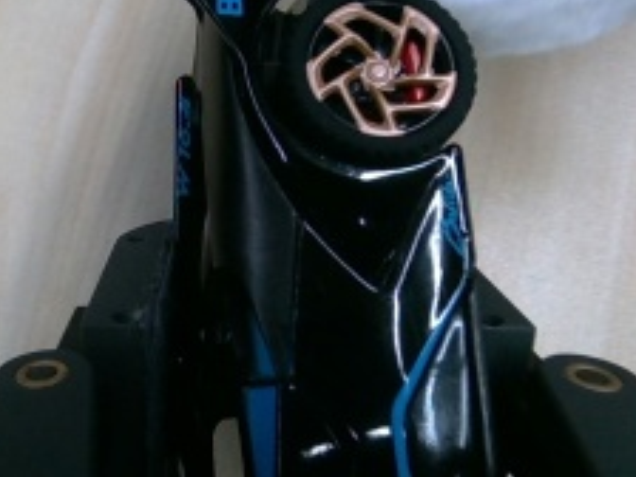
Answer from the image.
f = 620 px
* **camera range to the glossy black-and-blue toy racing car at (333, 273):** 0.065 m
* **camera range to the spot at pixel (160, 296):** 0.078 m
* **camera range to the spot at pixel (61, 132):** 0.132 m
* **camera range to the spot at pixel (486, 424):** 0.069 m
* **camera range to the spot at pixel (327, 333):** 0.066 m
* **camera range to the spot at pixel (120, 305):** 0.075 m
